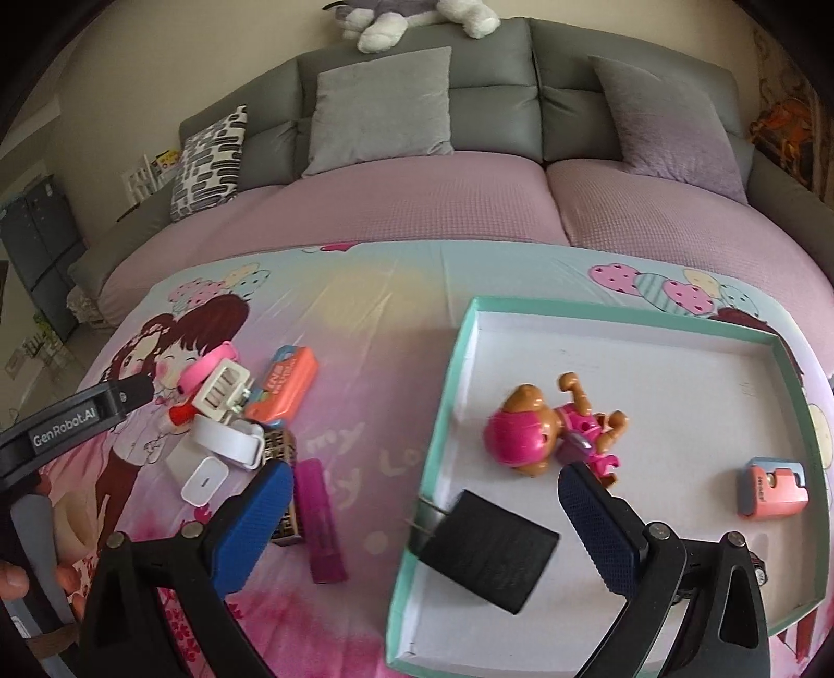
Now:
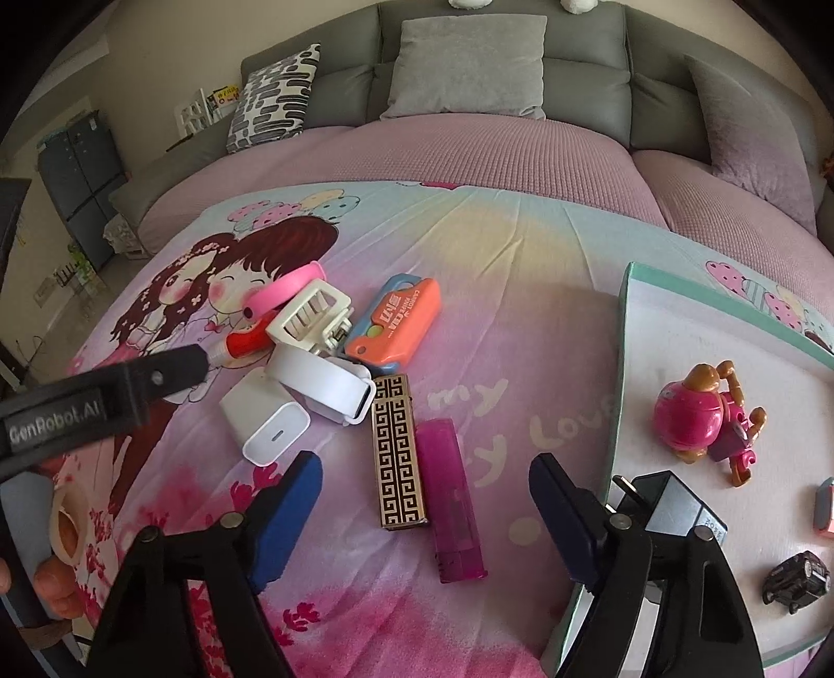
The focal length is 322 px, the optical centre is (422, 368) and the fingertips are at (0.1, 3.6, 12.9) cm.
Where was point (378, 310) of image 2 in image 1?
[267, 379]
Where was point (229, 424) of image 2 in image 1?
[173, 477]
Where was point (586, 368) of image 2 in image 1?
[431, 403]
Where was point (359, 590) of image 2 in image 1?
[264, 592]
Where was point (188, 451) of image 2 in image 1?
[151, 500]
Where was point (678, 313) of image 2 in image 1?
[538, 330]
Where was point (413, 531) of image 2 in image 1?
[297, 546]
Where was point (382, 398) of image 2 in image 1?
[270, 448]
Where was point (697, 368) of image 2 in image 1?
[516, 390]
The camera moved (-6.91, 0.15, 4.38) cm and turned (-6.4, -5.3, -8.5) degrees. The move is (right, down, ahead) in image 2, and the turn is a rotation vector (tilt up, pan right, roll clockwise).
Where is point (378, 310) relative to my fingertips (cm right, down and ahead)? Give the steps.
Match in image 1: (267, 379)
Lens distortion: too large to triangulate
Depth by eye ≈ 19.1 cm
Right of the camera = (x − centre x) × depth / focal length = (378 − 422) × 19.1 / 322 = -2.6 cm
Down from the camera = (y − centre y) × depth / focal length = (310 − 368) × 19.1 / 322 = -3.4 cm
From the fingertips = (right, down, depth) − fingertips = (-2.6, -3.4, 19.1) − (0.1, 3.6, 12.9) = (-2.7, -7.0, 6.2) cm
If I closed now, would that point be between the fingertips? no
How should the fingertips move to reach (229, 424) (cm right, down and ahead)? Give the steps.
Match in image 1: (173, 477)
Lens distortion: too large to triangulate
Depth by eye ≈ 15.4 cm
Right of the camera ≈ -10.8 cm
Down from the camera ≈ 3.1 cm
From the fingertips = (right, down, depth) − fingertips = (-10.8, 3.1, 15.4) − (0.1, 3.6, 12.9) = (-10.9, -0.5, 2.5) cm
If I closed now, would that point be between the fingertips? no
